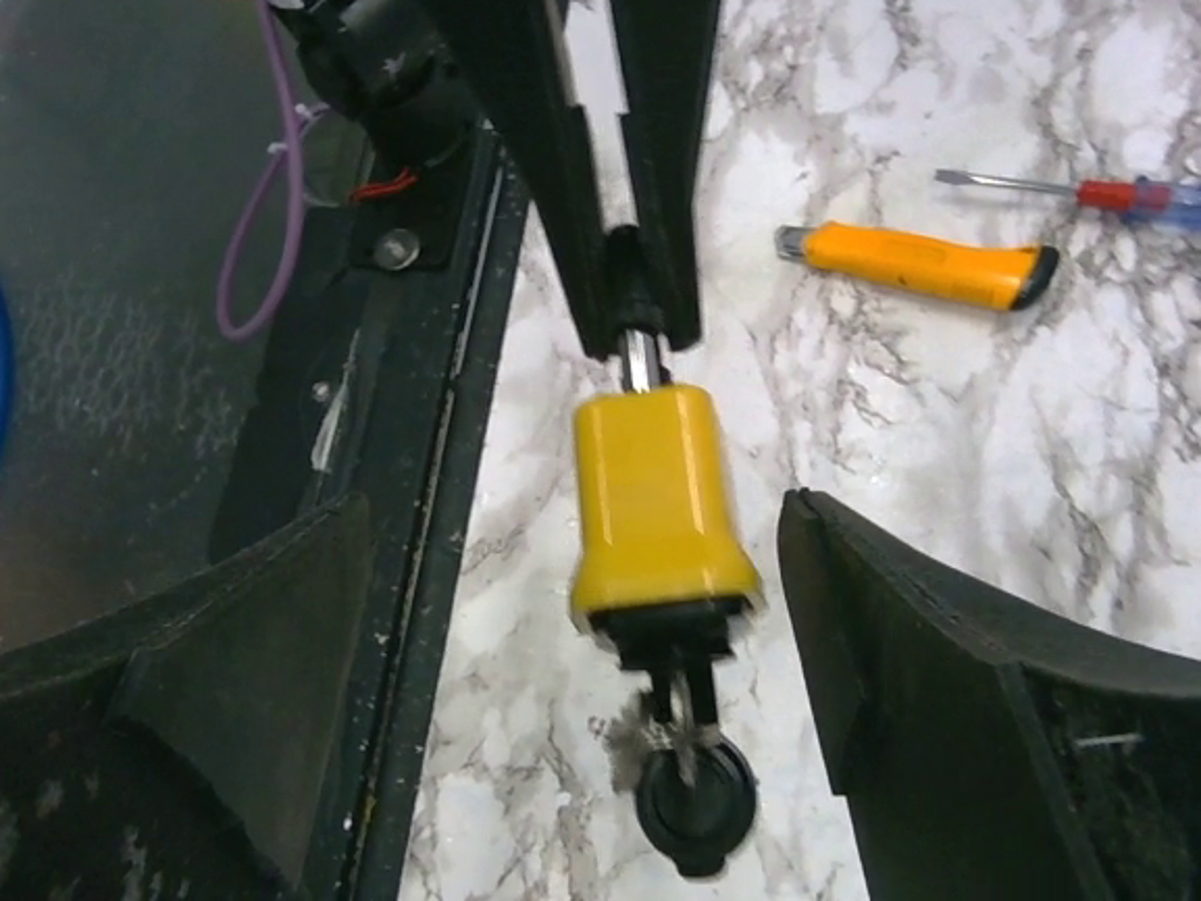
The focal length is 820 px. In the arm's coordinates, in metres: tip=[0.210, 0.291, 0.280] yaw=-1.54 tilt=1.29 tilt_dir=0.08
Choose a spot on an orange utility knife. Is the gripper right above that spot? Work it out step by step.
Orange utility knife: at (916, 263)
Going straight down, the gripper lands at: (698, 669)
Offset right in the image ≈ 0.127 m
Offset up in the image ≈ 0.196 m
Image right, in the arm's axes = (cos(yaw), sin(yaw)) = (cos(-1.54), sin(-1.54)) = (0.031, -1.000)
Image up, in the arm's axes = (-sin(yaw), cos(yaw)) = (1.000, 0.031)
Move = offset right × image right + offset up × image up = 0.127 × (0.031, -1.000) + 0.196 × (1.000, 0.031) = (0.200, -0.121) m
New position = tip + move = (0.210, 0.291) + (0.200, -0.121) = (0.410, 0.170) m
Length of the move = √(0.200² + (-0.121)²) = 0.234 m
Lined up (within 0.02 m)? 0.234 ≥ 0.02, so no
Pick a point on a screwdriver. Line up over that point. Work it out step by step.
Screwdriver: at (1125, 198)
Going straight down, the gripper lands at: (698, 669)
Offset right in the image ≈ 0.236 m
Offset up in the image ≈ 0.223 m
Image right, in the arm's axes = (cos(yaw), sin(yaw)) = (cos(-1.54), sin(-1.54)) = (0.031, -1.000)
Image up, in the arm's axes = (-sin(yaw), cos(yaw)) = (1.000, 0.031)
Move = offset right × image right + offset up × image up = 0.236 × (0.031, -1.000) + 0.223 × (1.000, 0.031) = (0.230, -0.229) m
New position = tip + move = (0.210, 0.291) + (0.230, -0.229) = (0.440, 0.062) m
Length of the move = √(0.230² + (-0.229)²) = 0.325 m
Lined up before the move (within 0.02 m)? 0.325 ≥ 0.02, so no
